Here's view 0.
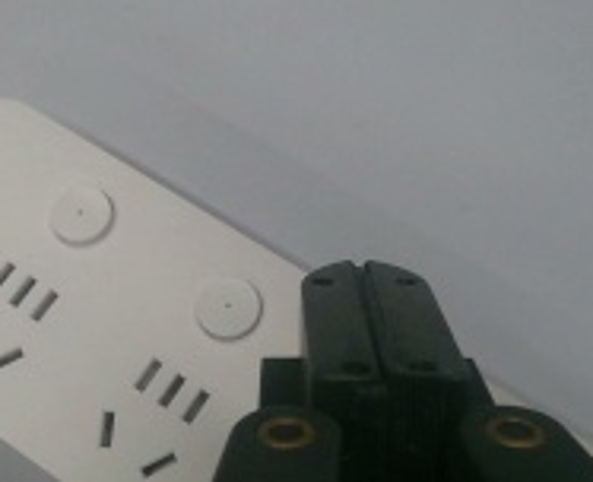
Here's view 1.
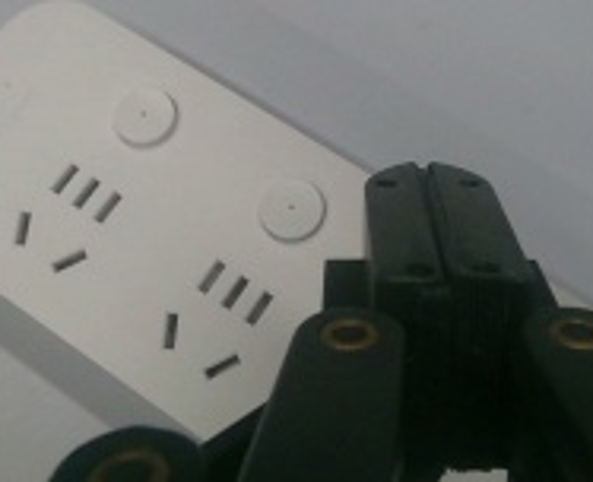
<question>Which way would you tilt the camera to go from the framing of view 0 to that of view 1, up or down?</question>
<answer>Down</answer>
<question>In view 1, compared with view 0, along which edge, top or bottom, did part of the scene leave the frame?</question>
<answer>Top</answer>
